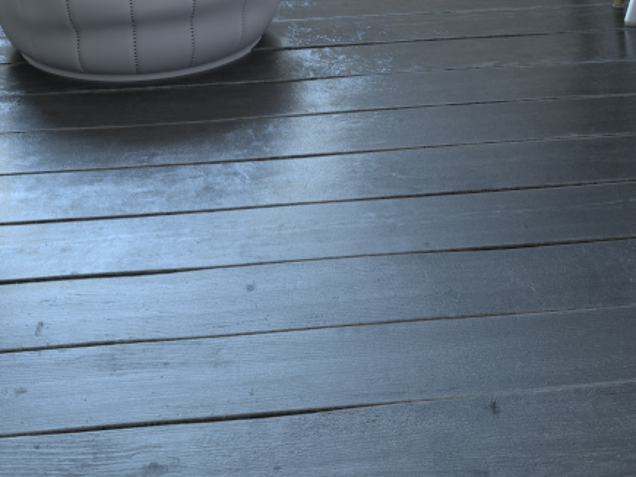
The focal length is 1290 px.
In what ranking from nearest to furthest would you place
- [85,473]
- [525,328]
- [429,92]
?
[85,473], [525,328], [429,92]

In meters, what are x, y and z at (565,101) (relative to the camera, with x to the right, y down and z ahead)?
(0.45, -0.25, 2.36)

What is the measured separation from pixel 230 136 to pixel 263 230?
352mm

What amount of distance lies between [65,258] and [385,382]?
0.55 m

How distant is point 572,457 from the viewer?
4.86 ft

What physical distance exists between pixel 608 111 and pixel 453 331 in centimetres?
78

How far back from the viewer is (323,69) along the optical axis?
2532mm

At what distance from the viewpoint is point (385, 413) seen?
1.56 m

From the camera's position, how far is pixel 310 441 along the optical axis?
1522 millimetres

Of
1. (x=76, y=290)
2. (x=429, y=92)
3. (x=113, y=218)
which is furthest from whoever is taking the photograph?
(x=429, y=92)

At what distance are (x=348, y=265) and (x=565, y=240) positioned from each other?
324 millimetres

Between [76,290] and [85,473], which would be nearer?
[85,473]

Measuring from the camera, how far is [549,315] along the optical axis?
1.74m

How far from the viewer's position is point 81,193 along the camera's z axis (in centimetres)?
209

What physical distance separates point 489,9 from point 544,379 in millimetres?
1394

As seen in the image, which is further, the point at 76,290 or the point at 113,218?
the point at 113,218

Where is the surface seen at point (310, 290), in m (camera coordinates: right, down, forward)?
(-0.01, 0.07, 1.81)

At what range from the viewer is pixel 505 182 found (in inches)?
81.8

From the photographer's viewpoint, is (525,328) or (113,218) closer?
(525,328)

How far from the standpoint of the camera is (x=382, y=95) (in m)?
2.40

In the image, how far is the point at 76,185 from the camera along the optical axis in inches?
83.2

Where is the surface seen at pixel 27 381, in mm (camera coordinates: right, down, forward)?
(-354, 168, 1641)

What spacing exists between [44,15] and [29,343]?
914 millimetres
